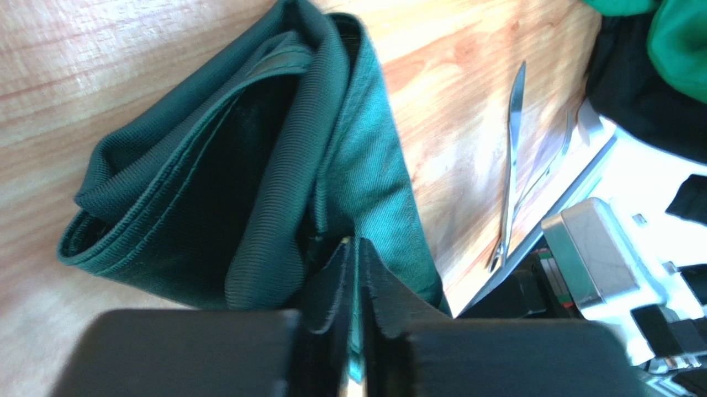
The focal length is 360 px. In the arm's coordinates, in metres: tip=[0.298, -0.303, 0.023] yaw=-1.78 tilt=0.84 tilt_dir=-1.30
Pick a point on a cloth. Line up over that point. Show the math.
Cloth: pixel (661, 116)
Spot straight below the gripper: (334, 233)
Error right in the image: about 0.297 m
Error up in the image: about 0.008 m
Image right, in the arm's axes = (cos(yaw), sin(yaw)) = (cos(-1.78), sin(-1.78)) = (-0.208, -0.978)
Image up, in the arm's axes = (-sin(yaw), cos(yaw)) = (0.978, -0.208)
Move = error right * image right + error up * image up = 0.297 * (-0.208, -0.978) + 0.008 * (0.978, -0.208) = (-0.054, -0.292) m
Target = tip + move = (0.298, -0.303) + (-0.054, -0.292) = (0.244, -0.595) m
Length of the move = sqrt((-0.054)^2 + (-0.292)^2) = 0.297 m
Lined up before moving (within 0.02 m)? 0.297 >= 0.02, so no
